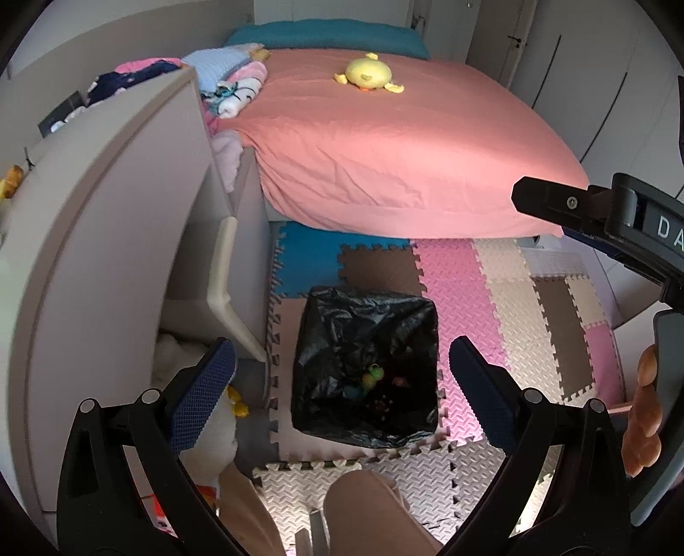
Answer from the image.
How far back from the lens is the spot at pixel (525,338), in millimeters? 847 millimeters
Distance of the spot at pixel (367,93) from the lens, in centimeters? 81.4 centimeters
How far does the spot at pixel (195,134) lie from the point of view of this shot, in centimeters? 29.8 centimeters
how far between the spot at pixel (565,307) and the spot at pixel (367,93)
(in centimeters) 129.9 centimeters
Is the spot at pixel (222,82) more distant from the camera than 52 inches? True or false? false
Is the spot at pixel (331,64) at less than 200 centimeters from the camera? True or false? true
